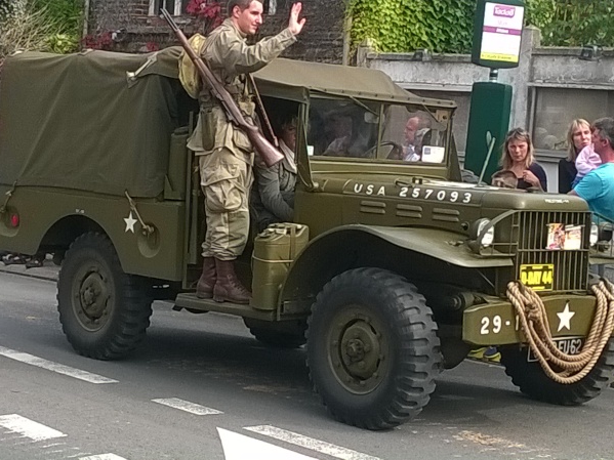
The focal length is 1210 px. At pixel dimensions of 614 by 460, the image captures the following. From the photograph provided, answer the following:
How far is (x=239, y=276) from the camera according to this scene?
8335 millimetres

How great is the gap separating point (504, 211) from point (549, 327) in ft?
2.53

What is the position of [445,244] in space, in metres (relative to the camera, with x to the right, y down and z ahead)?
(0.81, 0.08, 7.12)

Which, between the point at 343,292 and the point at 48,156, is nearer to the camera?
the point at 343,292

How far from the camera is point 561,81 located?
14.2m

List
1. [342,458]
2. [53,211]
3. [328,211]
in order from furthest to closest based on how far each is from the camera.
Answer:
[53,211]
[328,211]
[342,458]

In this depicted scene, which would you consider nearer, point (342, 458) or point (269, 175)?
point (342, 458)

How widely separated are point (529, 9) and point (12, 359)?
11178 mm

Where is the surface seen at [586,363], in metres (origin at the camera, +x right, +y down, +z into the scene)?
(1.75, 0.83, 7.60)

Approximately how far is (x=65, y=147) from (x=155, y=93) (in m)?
1.17

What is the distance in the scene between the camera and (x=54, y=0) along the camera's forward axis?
2252 centimetres

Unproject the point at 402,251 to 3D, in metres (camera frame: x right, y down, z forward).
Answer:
(0.58, 0.13, 7.36)

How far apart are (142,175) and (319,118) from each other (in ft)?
4.55

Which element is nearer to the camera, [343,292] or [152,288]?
[343,292]

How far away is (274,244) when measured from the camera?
781 centimetres

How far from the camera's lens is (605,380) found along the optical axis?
802 centimetres

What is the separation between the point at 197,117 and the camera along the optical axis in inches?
336

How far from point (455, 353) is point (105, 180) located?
10.0 feet

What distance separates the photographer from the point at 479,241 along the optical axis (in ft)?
23.0

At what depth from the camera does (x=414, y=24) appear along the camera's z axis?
1726 cm

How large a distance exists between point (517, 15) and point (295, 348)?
4116 millimetres

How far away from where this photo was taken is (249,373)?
902 cm

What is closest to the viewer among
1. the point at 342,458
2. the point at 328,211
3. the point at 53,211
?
the point at 342,458
